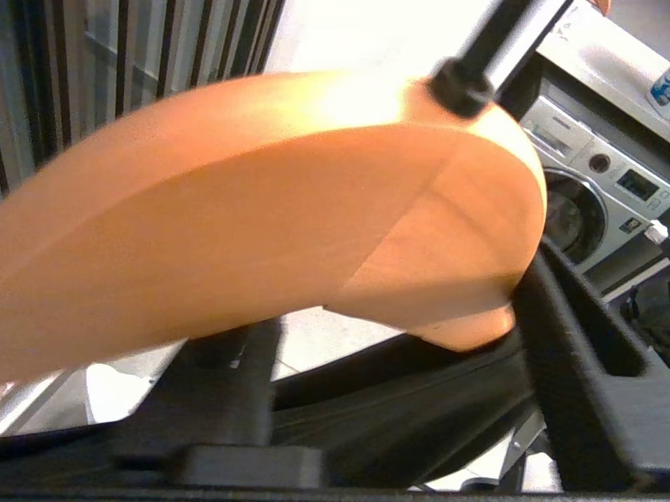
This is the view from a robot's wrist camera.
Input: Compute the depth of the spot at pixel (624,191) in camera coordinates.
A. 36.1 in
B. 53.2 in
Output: B. 53.2 in
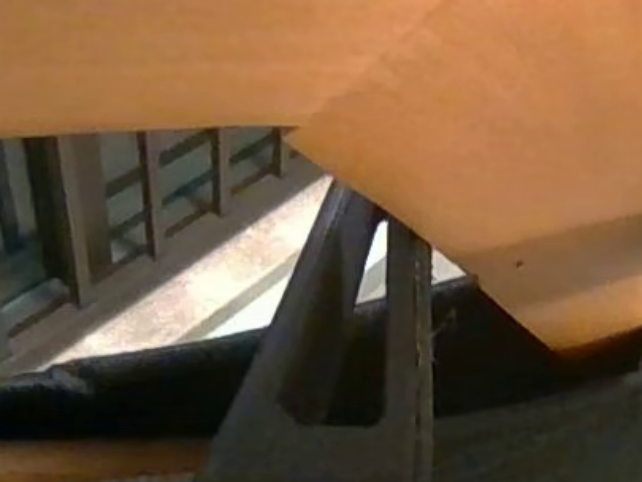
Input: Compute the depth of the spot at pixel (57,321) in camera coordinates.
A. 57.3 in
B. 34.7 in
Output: A. 57.3 in
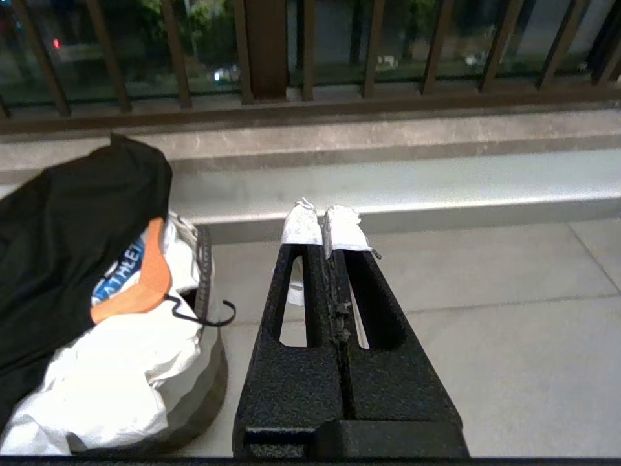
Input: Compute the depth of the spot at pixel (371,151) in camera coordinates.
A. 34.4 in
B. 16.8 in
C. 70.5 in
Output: A. 34.4 in
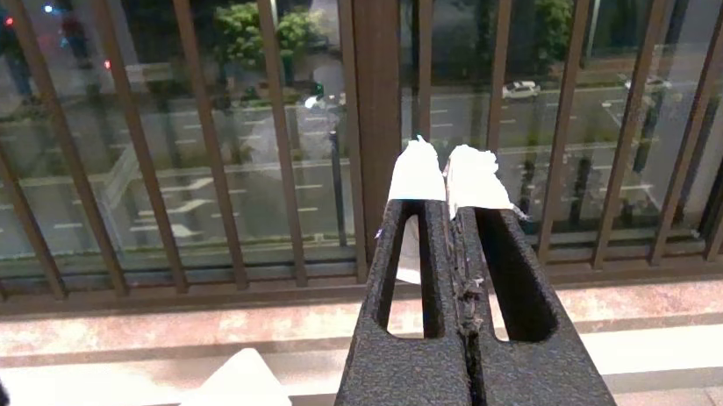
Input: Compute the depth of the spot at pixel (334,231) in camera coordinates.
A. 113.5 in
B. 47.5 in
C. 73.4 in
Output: B. 47.5 in
